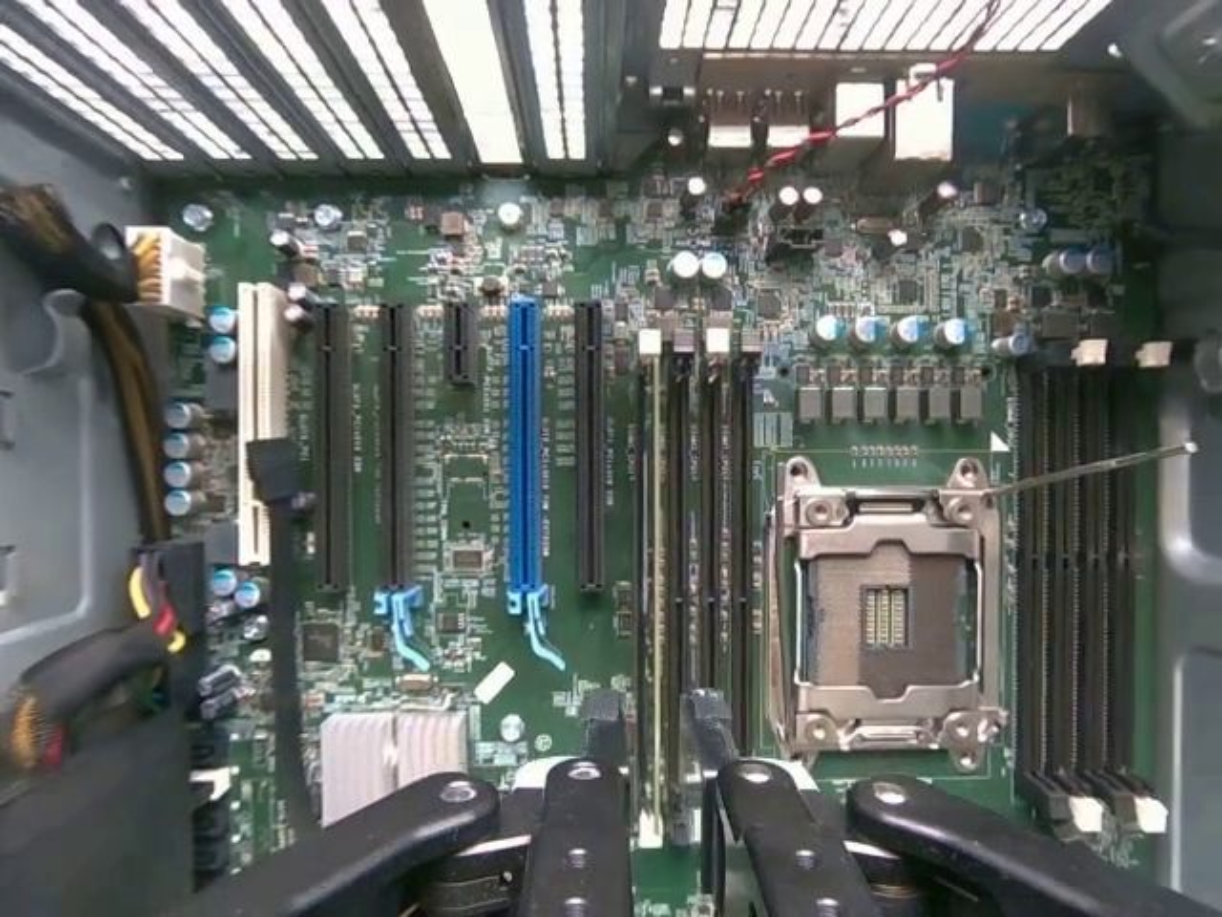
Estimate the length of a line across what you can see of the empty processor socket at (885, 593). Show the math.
Real span ≈ 8.4 cm
Edge pixels: (884, 748), (887, 487)
Span in pixels = √((887 - 884)² + (748 - 487)²) = 261 px
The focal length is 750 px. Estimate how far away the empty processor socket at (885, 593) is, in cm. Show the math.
Depth = focal length × real span / span in pixels = 750 × 8.4 / 261 = 24.1 cm
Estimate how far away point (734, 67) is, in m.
0.21
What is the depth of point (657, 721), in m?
0.24
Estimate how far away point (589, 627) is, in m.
0.24
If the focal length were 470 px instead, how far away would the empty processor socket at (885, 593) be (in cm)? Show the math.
Depth = focal length × real span / span in pixels = 470 × 8.4 / 261 = 15.1 cm
